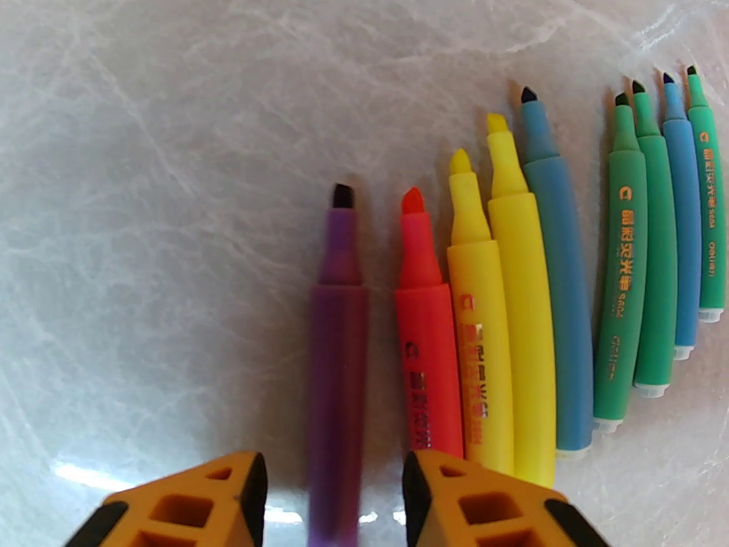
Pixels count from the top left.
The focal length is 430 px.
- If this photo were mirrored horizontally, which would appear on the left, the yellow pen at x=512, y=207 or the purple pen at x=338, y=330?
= the yellow pen
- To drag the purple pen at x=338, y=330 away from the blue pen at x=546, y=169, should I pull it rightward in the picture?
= no
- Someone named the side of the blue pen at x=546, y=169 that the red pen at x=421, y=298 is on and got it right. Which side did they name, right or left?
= left
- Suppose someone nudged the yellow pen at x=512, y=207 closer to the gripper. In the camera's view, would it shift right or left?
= left
